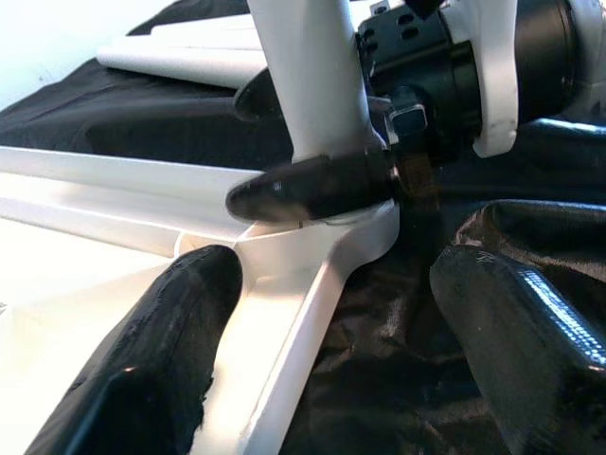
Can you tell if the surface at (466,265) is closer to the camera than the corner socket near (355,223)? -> Yep.
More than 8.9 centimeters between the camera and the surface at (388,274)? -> Yep.
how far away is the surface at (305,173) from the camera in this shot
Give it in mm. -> 153 millimeters.
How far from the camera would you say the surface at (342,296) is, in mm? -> 173 millimeters.
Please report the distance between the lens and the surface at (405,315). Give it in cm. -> 15.6 centimeters.
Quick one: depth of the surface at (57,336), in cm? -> 19.2 centimeters.
